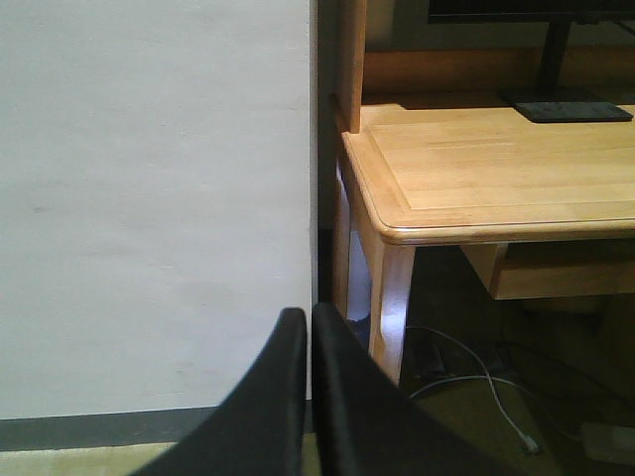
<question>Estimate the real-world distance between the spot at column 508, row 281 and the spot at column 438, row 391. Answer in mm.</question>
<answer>The distance from the spot at column 508, row 281 to the spot at column 438, row 391 is 758 mm.</answer>
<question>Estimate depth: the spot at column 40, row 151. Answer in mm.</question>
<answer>The depth of the spot at column 40, row 151 is 764 mm.</answer>
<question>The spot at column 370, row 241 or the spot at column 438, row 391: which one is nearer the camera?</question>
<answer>In the depth comparison of the spot at column 370, row 241 and the spot at column 438, row 391, the closer one is the spot at column 370, row 241.</answer>
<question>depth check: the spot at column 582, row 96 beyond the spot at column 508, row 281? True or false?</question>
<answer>true</answer>
